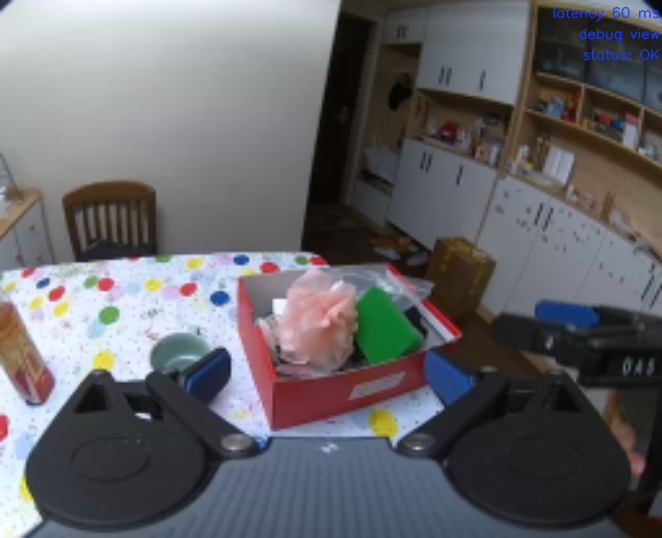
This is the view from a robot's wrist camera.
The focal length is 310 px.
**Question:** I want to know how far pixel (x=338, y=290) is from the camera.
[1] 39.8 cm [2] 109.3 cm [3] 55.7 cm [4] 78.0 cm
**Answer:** [1] 39.8 cm

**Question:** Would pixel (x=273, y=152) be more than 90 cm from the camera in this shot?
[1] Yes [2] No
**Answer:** [1] Yes

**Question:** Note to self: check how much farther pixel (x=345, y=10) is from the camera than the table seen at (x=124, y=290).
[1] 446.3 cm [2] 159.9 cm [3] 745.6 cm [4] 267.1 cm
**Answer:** [2] 159.9 cm

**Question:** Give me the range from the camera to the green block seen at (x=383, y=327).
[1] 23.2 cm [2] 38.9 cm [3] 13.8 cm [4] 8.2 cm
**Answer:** [2] 38.9 cm

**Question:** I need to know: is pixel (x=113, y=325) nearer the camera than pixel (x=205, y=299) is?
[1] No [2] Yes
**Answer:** [2] Yes

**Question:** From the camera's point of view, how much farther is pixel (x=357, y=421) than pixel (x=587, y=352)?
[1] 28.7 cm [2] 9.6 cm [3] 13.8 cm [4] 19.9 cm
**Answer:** [1] 28.7 cm

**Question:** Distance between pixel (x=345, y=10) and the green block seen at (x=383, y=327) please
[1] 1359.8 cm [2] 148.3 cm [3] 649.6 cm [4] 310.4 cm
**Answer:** [4] 310.4 cm

